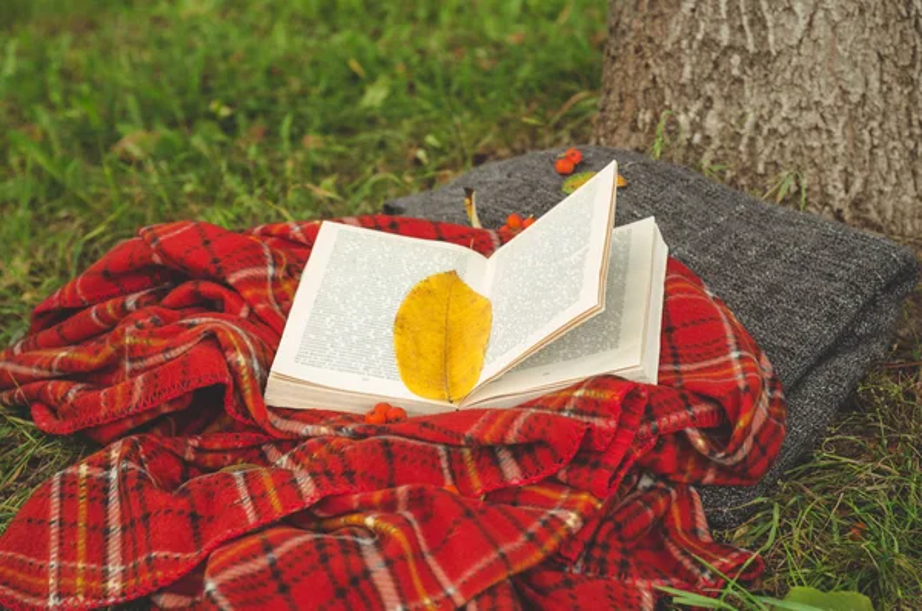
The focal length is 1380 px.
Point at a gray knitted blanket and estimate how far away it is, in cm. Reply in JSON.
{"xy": [744, 266], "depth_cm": 105.4}
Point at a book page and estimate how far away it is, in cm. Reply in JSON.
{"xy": [550, 272], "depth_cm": 93.4}
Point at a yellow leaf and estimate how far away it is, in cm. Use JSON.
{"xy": [441, 336], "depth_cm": 96.9}
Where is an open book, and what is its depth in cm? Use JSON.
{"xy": [527, 289], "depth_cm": 94.6}
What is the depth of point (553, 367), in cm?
92.6
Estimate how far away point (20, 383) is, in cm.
105.1
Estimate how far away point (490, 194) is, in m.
1.18
